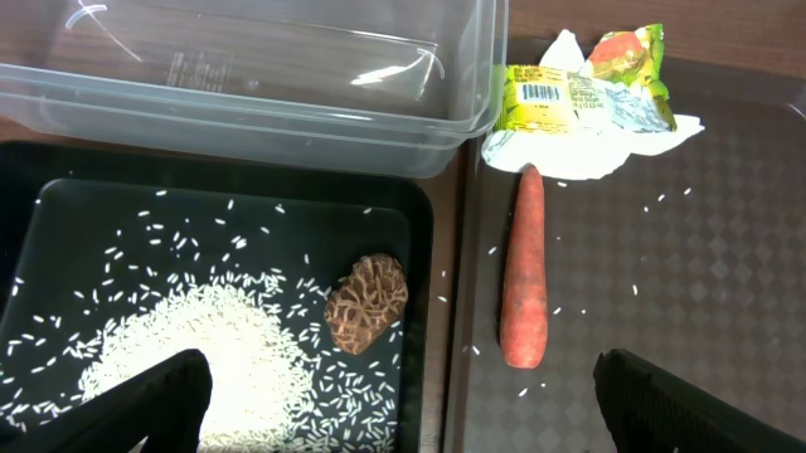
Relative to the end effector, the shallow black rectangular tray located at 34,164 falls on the left.
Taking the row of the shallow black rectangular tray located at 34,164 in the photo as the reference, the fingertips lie below it.
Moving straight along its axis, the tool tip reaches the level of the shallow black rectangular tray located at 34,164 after 17 cm.
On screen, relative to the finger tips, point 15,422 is lower.
